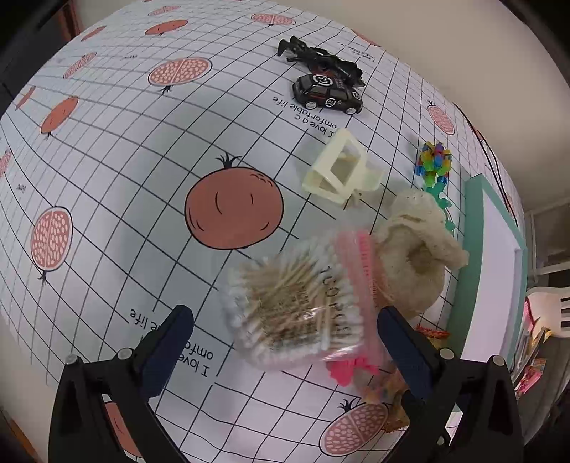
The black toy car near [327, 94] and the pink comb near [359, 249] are 0.145 m apart.
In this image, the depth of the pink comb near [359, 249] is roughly 0.137 m.
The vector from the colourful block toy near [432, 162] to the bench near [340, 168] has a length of 0.117 m.
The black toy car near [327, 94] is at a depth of 0.165 m.
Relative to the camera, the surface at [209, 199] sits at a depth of 0.148 m.
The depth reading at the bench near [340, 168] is 0.149 m.
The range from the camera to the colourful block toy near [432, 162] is 0.173 m.
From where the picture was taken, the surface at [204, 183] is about 0.149 m away.
